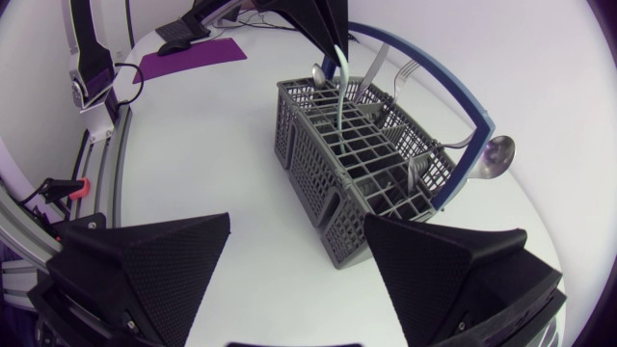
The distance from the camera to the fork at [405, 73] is 0.252 m.
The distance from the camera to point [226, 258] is 0.226 m.
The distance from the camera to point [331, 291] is 0.216 m.
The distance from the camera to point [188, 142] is 0.337 m.
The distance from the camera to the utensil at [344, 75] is 0.165 m.
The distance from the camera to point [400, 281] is 0.064 m.
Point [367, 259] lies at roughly 0.247 m from the camera.
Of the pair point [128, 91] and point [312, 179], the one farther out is point [128, 91].
